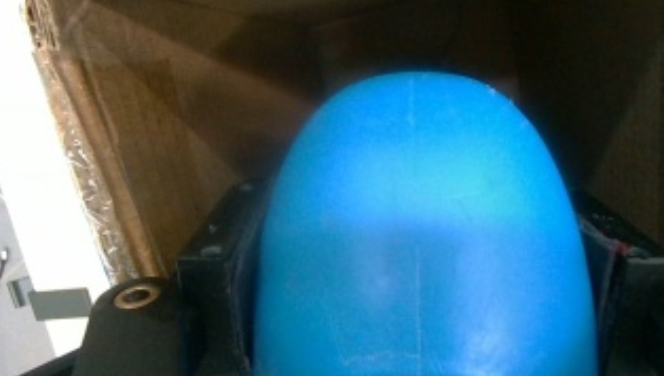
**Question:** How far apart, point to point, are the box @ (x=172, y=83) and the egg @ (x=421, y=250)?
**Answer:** 6.3 centimeters

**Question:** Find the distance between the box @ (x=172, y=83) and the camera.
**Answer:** 9.7 centimeters

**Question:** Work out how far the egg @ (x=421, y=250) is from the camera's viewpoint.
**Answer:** 6.6 centimeters

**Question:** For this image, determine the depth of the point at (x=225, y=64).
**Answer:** 12.1 centimeters

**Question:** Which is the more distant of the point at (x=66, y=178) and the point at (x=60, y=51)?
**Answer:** The point at (x=66, y=178)

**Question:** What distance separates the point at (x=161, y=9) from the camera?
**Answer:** 9.4 centimeters

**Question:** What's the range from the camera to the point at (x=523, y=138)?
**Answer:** 7.8 centimeters

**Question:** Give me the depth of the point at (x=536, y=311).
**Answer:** 6.4 centimeters

